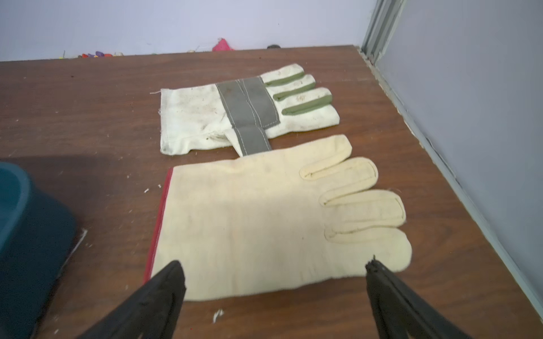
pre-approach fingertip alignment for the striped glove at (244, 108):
4.5 cm to the left and 3.0 cm up
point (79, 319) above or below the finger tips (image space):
below
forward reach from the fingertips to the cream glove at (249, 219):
8.4 cm
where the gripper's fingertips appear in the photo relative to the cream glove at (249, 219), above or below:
below
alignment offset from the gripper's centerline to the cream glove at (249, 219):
2.5 cm to the left and 4.2 cm down
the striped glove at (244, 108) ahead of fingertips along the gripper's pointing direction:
22.8 cm
